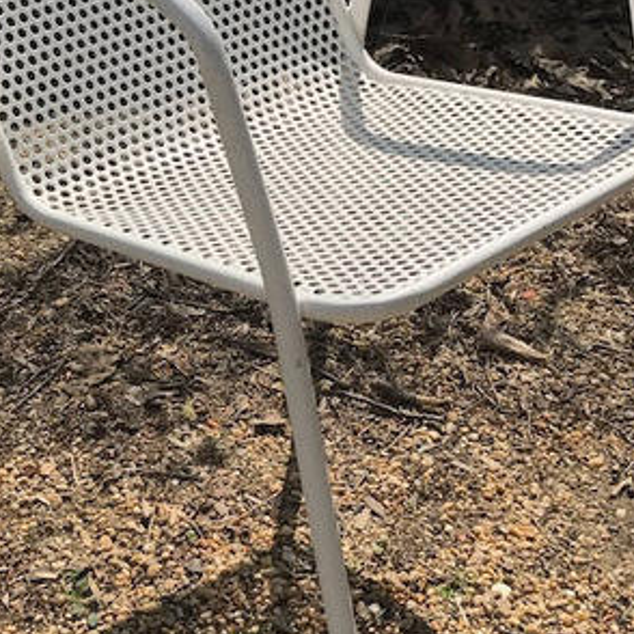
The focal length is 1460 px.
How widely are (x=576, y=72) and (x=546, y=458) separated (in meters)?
1.25

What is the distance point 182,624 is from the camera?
1.91 metres

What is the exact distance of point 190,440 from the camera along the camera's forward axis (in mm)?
2230

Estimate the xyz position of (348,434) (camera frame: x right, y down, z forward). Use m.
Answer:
(0.05, 0.18, 2.25)

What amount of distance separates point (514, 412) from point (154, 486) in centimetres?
58

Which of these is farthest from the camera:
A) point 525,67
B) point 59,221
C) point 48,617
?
point 525,67

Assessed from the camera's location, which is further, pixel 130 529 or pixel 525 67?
pixel 525 67

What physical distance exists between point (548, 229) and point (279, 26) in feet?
2.25

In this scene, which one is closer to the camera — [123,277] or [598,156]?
[598,156]

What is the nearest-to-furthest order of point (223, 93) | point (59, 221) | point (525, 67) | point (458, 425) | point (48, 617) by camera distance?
point (223, 93) → point (59, 221) → point (48, 617) → point (458, 425) → point (525, 67)

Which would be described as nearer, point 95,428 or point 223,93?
point 223,93

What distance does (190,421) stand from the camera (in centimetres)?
227

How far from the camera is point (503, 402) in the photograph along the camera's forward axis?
7.63 ft

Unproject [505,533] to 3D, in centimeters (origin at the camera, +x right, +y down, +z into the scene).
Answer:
(27, 31, 207)

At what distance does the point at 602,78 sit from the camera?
10.5ft

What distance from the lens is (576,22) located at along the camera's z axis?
3.36 m

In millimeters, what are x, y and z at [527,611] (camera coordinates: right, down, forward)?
(280, 392, 1954)

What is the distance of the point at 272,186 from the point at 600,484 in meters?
0.72

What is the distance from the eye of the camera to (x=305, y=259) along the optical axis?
1.57m

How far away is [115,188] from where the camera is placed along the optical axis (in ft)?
5.92

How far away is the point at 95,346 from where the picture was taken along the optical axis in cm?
241

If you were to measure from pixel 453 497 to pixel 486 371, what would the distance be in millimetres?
315

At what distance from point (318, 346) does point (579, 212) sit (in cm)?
88
